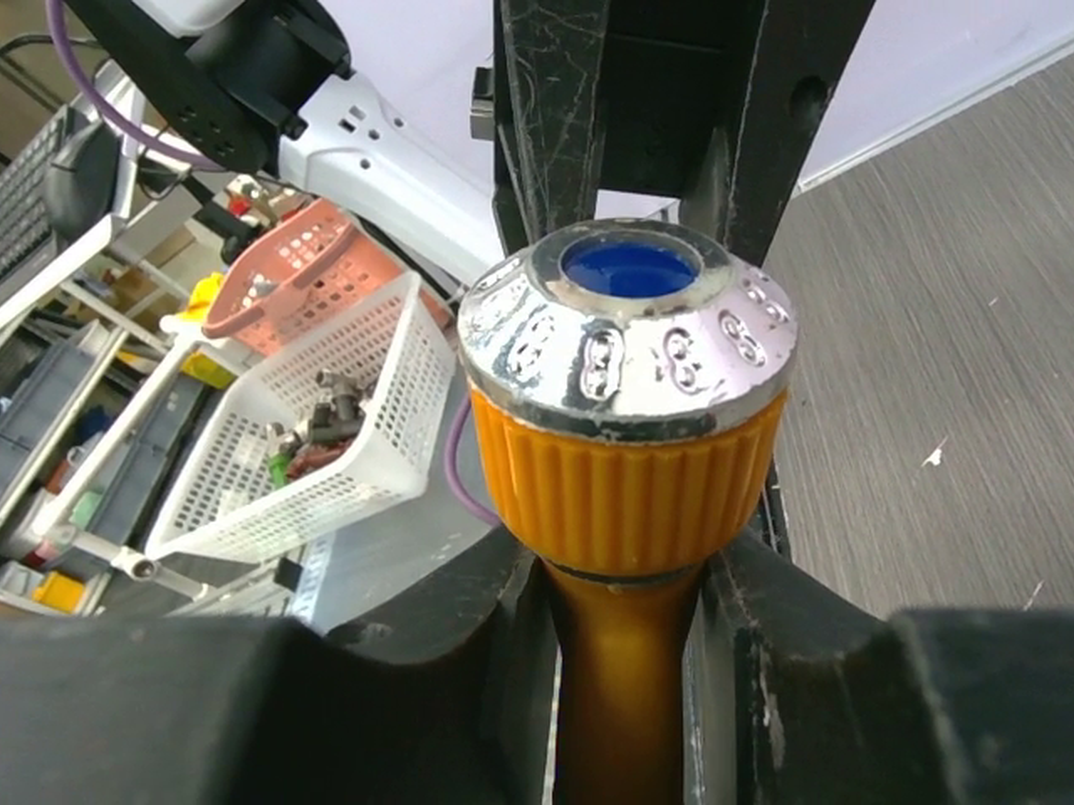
Determine whether the chrome cap is narrower than 3 in. Answer: yes
